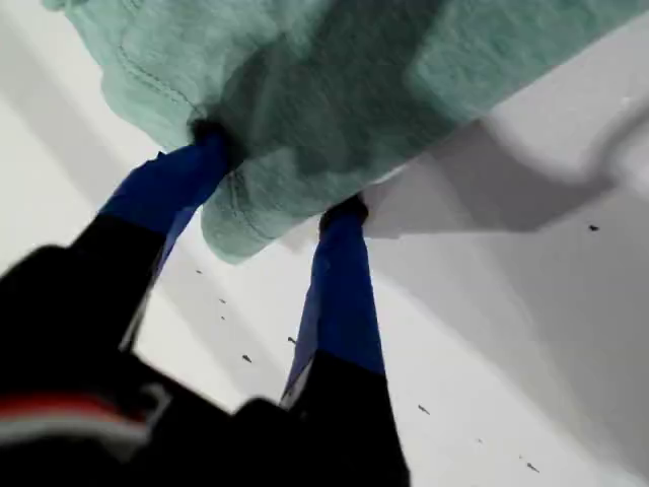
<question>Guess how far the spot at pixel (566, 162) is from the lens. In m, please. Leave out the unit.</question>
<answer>0.106</answer>
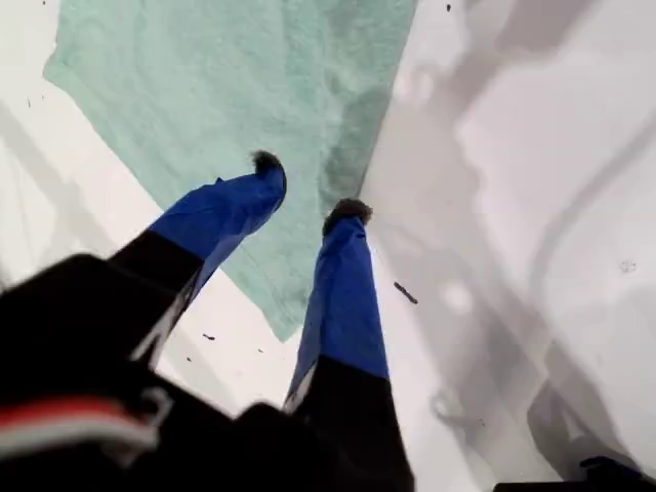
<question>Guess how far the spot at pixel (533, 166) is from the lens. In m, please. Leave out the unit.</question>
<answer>0.210</answer>
